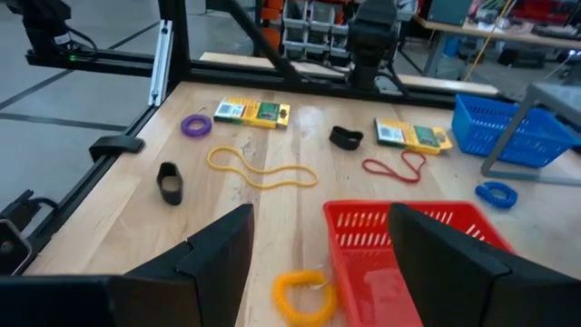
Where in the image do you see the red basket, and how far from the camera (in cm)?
(374, 277), 27.1 cm

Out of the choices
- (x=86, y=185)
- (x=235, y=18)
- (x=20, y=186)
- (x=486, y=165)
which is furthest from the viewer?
(x=20, y=186)

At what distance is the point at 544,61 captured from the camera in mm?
3658

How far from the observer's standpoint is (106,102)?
6.979 feet

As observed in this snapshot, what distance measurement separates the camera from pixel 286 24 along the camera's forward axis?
204.9 cm

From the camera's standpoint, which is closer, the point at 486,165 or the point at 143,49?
the point at 486,165

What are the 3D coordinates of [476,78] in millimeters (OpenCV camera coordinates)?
(2055, -958, 3245)

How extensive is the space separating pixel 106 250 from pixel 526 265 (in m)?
0.304

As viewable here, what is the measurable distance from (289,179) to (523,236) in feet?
0.929

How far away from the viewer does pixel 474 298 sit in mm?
62

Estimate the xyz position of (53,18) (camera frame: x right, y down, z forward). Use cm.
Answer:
(-42.9, -26.2, 52.1)

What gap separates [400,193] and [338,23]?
77.79 inches

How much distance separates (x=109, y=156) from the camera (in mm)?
372

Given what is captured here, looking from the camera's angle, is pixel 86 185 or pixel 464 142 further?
pixel 464 142

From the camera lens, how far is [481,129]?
0.443 meters

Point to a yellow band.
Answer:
[302,295]

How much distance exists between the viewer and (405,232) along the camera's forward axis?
9.2cm

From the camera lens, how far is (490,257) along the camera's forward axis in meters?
0.064
